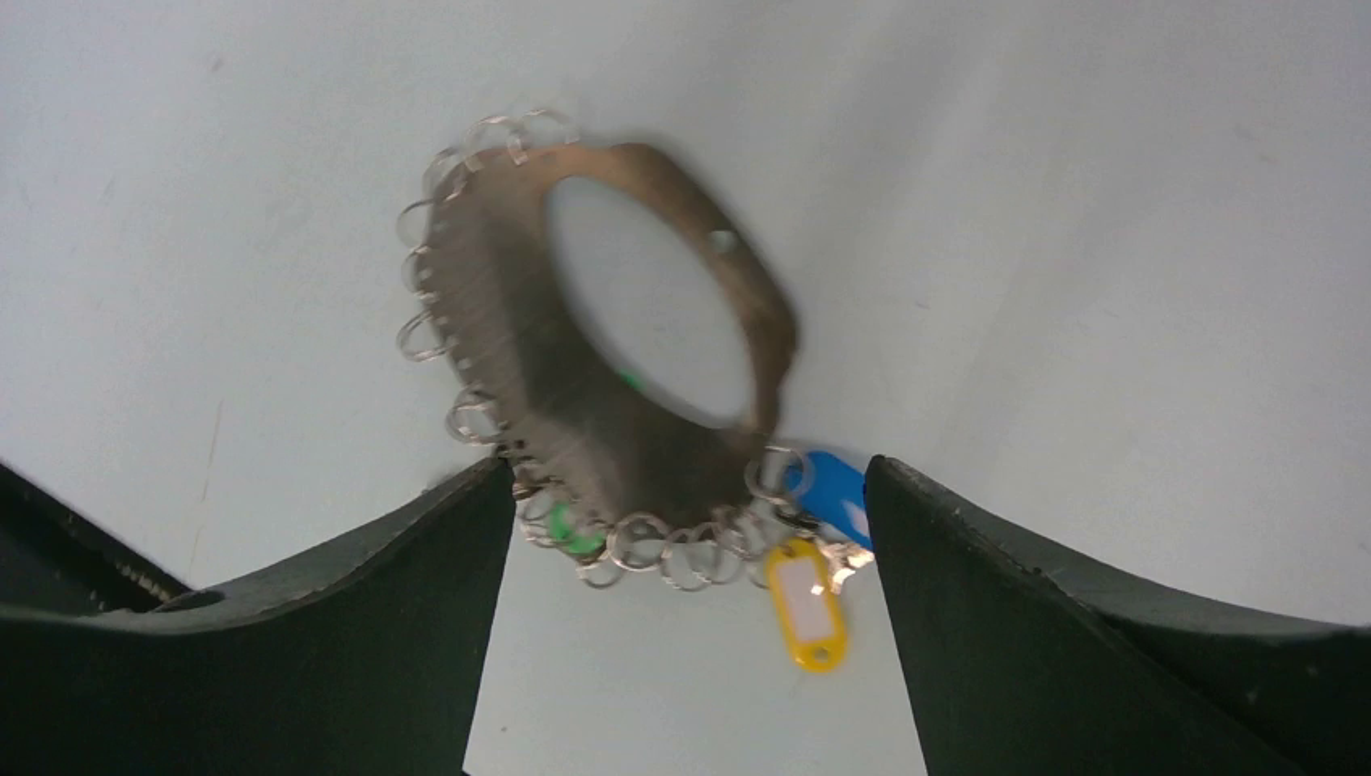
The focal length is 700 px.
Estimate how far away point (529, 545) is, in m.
0.272
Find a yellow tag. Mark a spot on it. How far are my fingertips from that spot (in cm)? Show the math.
Where the fingertips would meet: pixel (688, 471), depth ≈ 14.9 cm
Yellow tag: pixel (797, 566), depth ≈ 25.6 cm
Forward = object depth - fingertip depth = 25.6 - 14.9 = 10.7 cm
Right of the fingertips ≈ 4.0 cm
Down from the fingertips ≈ 4.8 cm
Total distance = sqrt(forward^2 + right^2 + down^2) = sqrt(10.7^2 + 4.0^2 + 4.8^2) = 12.4 cm
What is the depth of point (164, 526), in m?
0.291
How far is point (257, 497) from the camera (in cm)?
28.6
